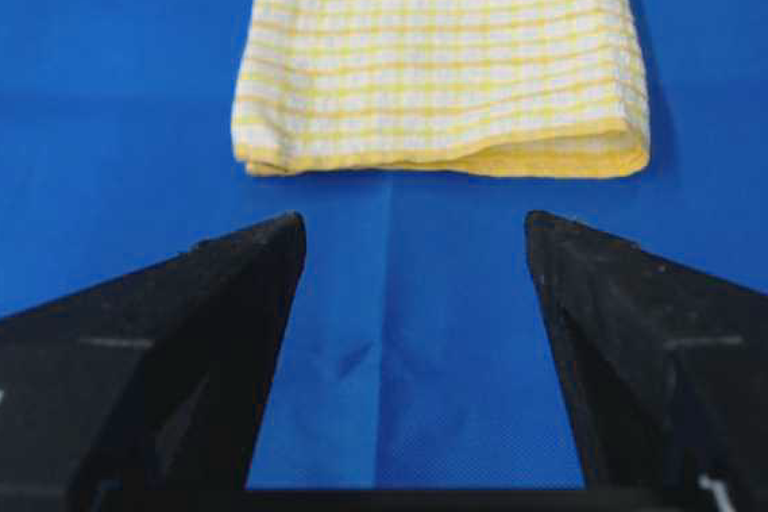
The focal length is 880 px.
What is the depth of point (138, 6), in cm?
46.0
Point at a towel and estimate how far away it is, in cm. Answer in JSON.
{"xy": [496, 65], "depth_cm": 40.0}
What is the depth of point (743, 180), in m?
0.36
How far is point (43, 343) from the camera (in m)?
0.09
